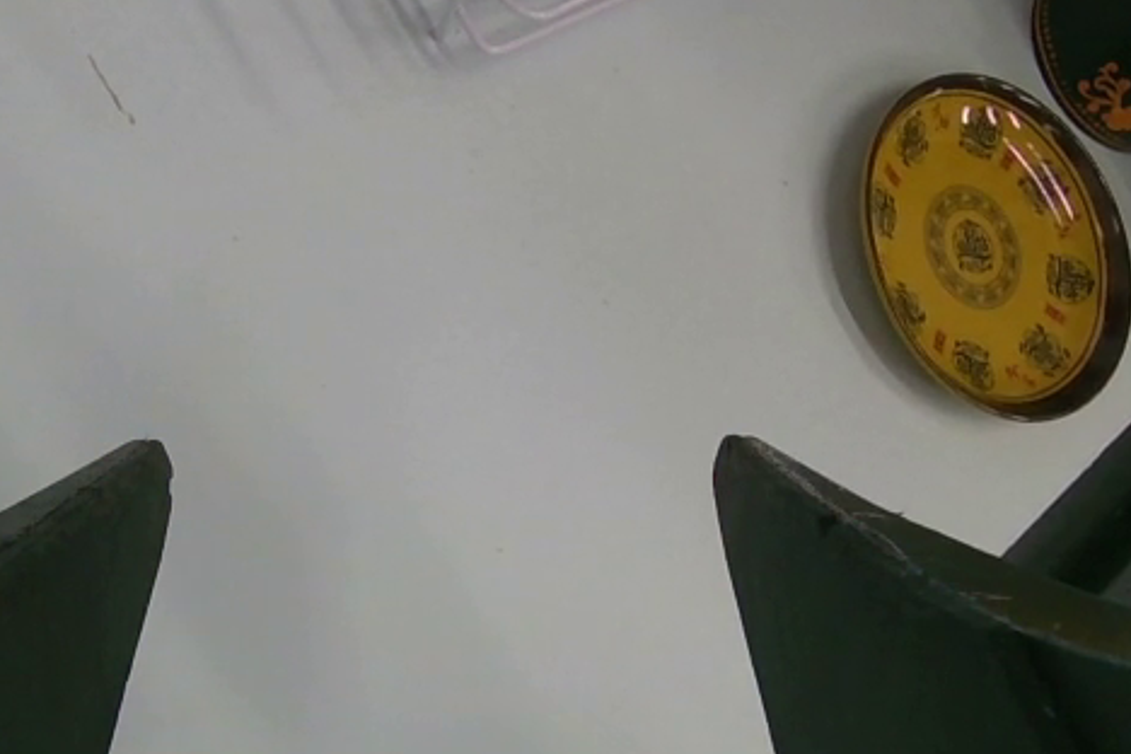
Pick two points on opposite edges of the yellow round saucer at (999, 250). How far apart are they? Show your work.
True size ≈ 15.1 cm
Opposite edges: (916, 87), (1076, 407)
Size in the image = √((1076 − 916)² + (407 − 87)²) = 358 px
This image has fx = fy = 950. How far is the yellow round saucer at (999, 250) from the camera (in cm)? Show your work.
Distance from the camera = focal length × true size / size in the image = 950 × 15.1 / 358 = 40.1 cm
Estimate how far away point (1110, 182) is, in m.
0.451
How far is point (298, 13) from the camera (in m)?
0.318
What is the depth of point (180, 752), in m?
0.264
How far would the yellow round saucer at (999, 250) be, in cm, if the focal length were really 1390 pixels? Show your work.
Distance from the camera = focal length × true size / size in the image = 1390 × 15.1 / 358 = 58.6 cm
